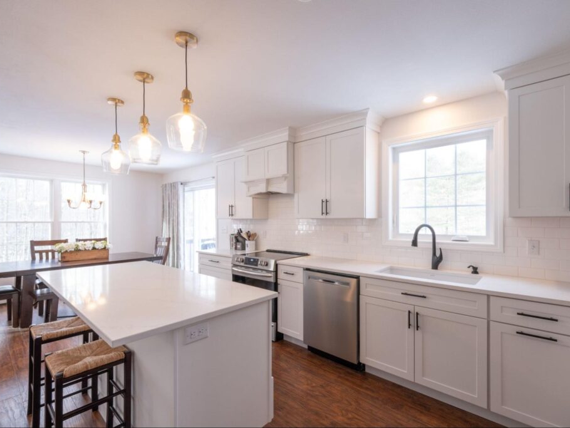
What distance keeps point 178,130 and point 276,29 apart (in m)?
0.82

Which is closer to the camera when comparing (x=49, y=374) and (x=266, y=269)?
(x=49, y=374)

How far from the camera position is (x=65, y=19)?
158 centimetres

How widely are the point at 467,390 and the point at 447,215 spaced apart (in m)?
1.47

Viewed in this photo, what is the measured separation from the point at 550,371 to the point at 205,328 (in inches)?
80.5

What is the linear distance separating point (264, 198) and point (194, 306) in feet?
9.11

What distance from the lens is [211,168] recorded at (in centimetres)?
537

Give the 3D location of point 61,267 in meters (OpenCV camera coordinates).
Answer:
(-2.71, 0.65, 3.56)

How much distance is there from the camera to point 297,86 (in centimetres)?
236

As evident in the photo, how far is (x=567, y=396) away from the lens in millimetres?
1653

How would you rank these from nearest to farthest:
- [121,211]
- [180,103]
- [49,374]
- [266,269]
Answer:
[49,374] → [180,103] → [266,269] → [121,211]

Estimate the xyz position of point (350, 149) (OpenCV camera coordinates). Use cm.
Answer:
(69, -68, 302)

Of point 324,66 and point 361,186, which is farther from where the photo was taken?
point 361,186

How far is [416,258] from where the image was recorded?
284 cm

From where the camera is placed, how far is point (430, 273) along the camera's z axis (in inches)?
104

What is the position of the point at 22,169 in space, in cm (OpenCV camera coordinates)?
(-439, -74, 492)

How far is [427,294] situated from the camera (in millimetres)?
2171

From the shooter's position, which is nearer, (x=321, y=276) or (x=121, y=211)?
(x=321, y=276)

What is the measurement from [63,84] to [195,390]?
8.16 ft

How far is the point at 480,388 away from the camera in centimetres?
193

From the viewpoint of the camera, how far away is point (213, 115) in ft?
9.88

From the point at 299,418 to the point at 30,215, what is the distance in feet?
18.5

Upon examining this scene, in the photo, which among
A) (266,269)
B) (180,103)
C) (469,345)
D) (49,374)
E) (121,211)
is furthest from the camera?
(121,211)
